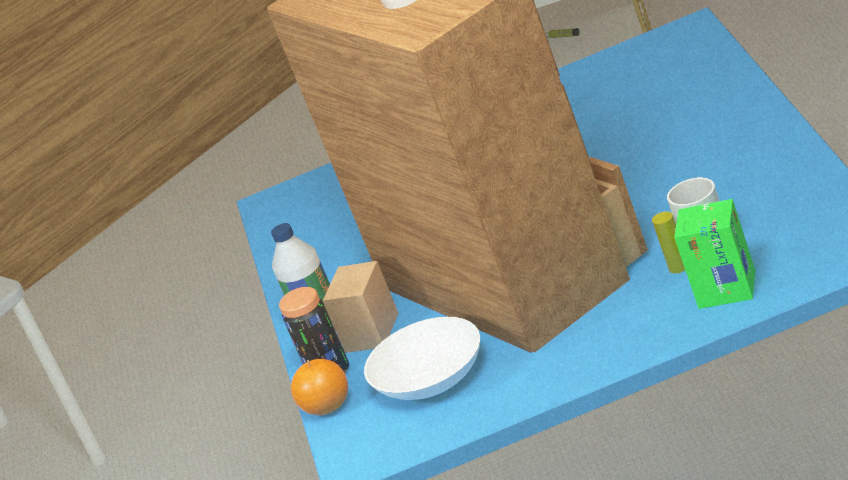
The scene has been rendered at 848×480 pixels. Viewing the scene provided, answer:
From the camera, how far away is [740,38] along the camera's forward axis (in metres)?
5.516

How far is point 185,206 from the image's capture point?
5.760 metres

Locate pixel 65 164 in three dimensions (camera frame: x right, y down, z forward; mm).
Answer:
(-890, -187, 5691)

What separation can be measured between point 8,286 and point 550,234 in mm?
1901

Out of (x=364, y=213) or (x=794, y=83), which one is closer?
(x=364, y=213)

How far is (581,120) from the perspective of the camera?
3.614m

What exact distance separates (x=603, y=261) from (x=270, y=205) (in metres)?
0.771

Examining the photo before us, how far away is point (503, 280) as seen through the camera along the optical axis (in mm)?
3053

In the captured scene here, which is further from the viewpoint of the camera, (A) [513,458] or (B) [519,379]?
(A) [513,458]

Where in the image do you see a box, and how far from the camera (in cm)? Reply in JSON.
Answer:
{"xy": [360, 306], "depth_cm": 321.5}

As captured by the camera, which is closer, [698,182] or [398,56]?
[398,56]

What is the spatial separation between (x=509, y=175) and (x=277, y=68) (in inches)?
124.35

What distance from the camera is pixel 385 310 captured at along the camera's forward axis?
3269 mm

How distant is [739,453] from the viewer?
4.178 meters

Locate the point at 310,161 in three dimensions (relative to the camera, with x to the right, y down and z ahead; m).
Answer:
(-0.284, -0.196, 5.736)

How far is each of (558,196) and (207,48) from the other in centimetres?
299.4

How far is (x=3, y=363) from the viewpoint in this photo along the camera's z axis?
5.395m

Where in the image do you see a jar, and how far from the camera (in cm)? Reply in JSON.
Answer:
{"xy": [311, 327], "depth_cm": 316.5}

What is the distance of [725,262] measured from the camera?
3015mm
